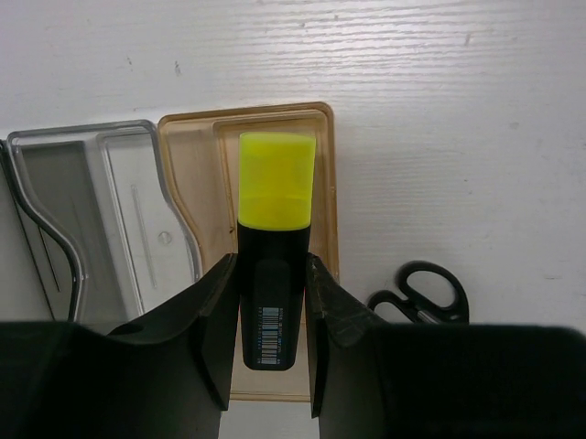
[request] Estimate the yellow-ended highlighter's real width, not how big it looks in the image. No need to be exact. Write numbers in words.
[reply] three centimetres
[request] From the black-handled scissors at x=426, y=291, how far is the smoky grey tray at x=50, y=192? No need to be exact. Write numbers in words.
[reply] twenty-seven centimetres
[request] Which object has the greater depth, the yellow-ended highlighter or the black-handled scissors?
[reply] the black-handled scissors
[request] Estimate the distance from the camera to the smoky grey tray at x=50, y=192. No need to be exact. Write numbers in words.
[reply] twenty-six centimetres
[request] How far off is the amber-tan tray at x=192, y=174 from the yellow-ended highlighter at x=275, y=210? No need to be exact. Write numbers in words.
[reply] twelve centimetres
